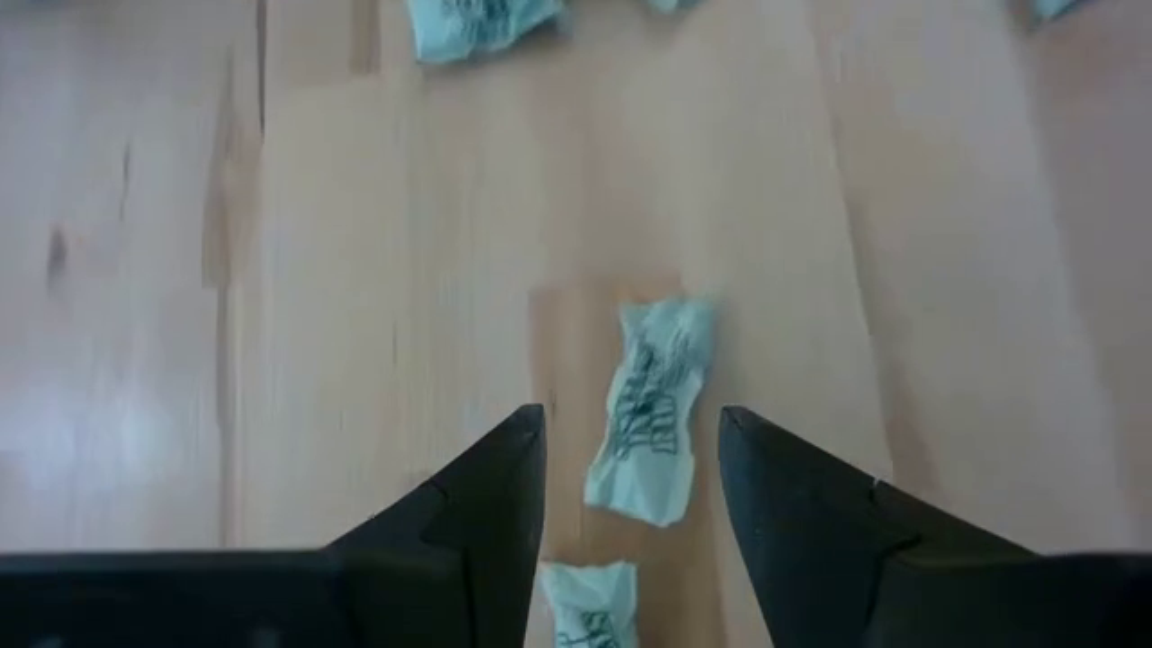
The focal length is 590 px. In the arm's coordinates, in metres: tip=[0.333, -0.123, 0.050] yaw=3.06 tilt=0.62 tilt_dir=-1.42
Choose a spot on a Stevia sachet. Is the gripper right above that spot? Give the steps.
Stevia sachet: pixel (648, 409)
Spot straight below the gripper: (645, 442)
Offset right in the image ≈ 0.001 m
Offset up in the image ≈ 0.008 m
Image right, in the arm's axes = (cos(yaw), sin(yaw)) = (cos(3.06), sin(3.06)) = (-0.997, 0.082)
Image up, in the arm's axes = (-sin(yaw), cos(yaw)) = (-0.082, -0.997)
Move = offset right × image right + offset up × image up = 0.001 × (-0.997, 0.082) + 0.008 × (-0.082, -0.997) = (-0.002, -0.008) m
New position = tip + move = (0.333, -0.123) + (-0.002, -0.008) = (0.331, -0.131) m
Length of the move = √((-0.002)² + (-0.008)²) = 0.008 m
Lined up (within 0.02 m)? 0.008 < 0.02, so yes
